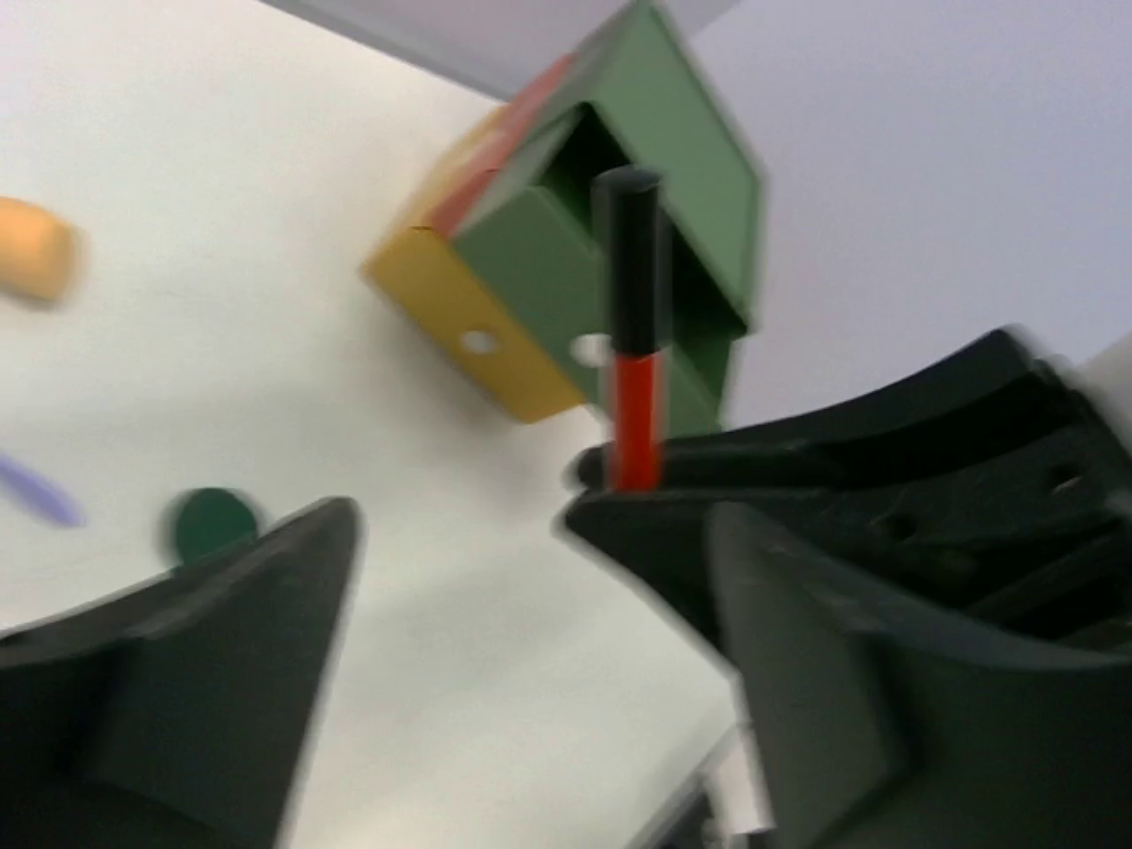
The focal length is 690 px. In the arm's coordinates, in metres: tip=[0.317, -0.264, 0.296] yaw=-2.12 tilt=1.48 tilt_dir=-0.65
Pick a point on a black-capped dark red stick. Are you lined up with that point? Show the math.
Black-capped dark red stick: pixel (630, 220)
Spot straight below the gripper: (66, 684)
Error right in the image ≈ -0.020 m, after correcting for the viewing angle (in raw pixels, the point is right of the landing spot)
Error up in the image ≈ 0.044 m
Image right, in the arm's axes = (cos(yaw), sin(yaw)) = (cos(-2.12), sin(-2.12)) = (-0.522, -0.853)
Image up, in the arm's axes = (-sin(yaw), cos(yaw)) = (0.853, -0.522)
Move = error right * image right + error up * image up = -0.020 * (-0.522, -0.853) + 0.044 * (0.853, -0.522) = (0.048, -0.006) m
Target = tip + move = (0.317, -0.264) + (0.048, -0.006) = (0.365, -0.270) m
Distance to move = sqrt(0.048^2 + (-0.006)^2) = 0.048 m
Lined up (within 0.02 m)? 0.048 >= 0.02, so no
